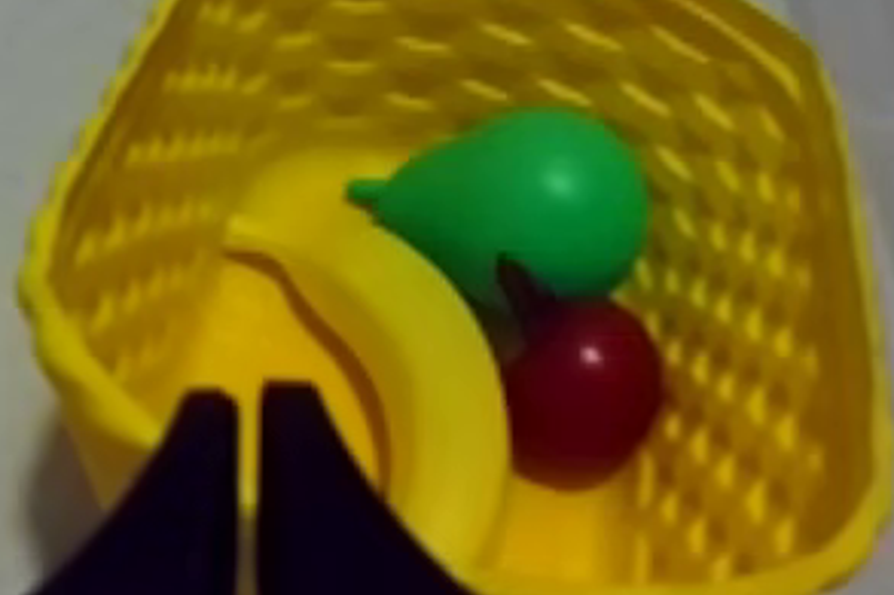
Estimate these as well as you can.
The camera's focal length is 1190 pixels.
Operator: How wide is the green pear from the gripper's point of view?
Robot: My estimate is 6.4 centimeters.
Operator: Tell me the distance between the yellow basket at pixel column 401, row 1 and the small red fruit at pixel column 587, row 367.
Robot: Best guess: 12.4 centimeters.
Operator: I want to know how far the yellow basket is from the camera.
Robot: It's about 35.6 centimeters away.
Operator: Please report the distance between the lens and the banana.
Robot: Somewhere near 32.0 centimeters.
